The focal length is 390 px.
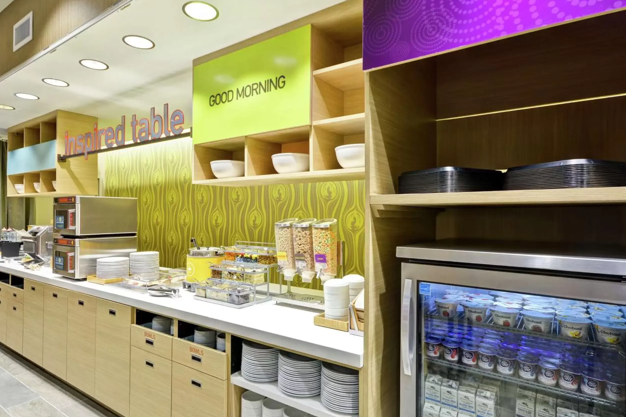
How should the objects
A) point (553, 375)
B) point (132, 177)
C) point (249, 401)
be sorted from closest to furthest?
point (553, 375) < point (249, 401) < point (132, 177)

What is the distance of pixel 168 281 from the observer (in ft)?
8.73

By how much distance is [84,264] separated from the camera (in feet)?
9.41

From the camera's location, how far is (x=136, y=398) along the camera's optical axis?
7.24 feet

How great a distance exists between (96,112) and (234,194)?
2.01m

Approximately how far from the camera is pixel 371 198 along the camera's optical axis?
51.3 inches

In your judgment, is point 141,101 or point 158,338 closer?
point 158,338

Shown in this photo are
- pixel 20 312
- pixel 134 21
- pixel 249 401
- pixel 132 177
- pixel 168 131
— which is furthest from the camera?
pixel 132 177

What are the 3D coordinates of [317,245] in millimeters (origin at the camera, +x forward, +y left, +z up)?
(1973, -18, -189)

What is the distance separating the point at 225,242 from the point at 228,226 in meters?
0.14

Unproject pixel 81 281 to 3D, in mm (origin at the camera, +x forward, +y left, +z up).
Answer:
(2831, 1763, -554)

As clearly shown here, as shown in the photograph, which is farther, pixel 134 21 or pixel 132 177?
pixel 132 177

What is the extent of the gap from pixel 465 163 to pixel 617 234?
22.6 inches

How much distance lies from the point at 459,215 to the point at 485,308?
1.75ft

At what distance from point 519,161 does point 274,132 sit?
1.16 meters

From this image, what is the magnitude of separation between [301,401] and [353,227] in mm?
1089

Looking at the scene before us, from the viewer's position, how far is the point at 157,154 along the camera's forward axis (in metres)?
3.72

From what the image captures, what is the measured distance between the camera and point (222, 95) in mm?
2293

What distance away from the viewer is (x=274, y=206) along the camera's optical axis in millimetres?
2751

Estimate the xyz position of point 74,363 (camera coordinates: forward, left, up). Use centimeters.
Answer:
(265, 171, -112)

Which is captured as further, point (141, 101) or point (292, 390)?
point (141, 101)

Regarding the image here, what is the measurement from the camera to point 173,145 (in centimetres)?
357

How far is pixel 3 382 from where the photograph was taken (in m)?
2.97
